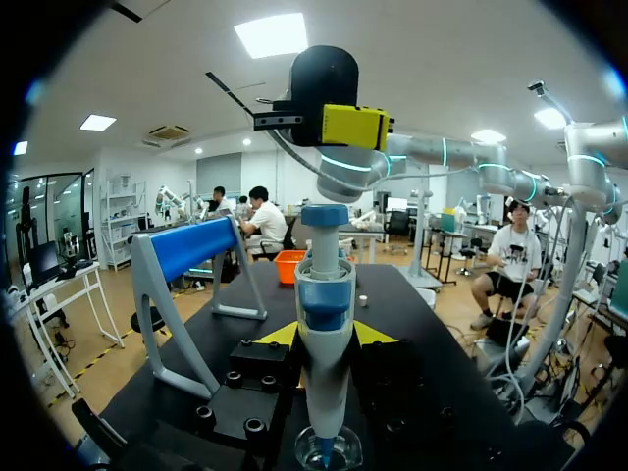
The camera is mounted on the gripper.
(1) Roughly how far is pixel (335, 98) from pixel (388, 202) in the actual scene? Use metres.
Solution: 5.50 m.
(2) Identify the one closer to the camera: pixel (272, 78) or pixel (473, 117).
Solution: Pixel (272, 78).
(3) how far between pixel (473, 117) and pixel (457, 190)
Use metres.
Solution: 3.48 m.
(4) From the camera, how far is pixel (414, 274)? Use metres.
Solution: 2.67 m.
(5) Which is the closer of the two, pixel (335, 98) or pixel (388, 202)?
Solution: Pixel (335, 98).
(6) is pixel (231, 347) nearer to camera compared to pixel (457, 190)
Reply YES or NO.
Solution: YES.
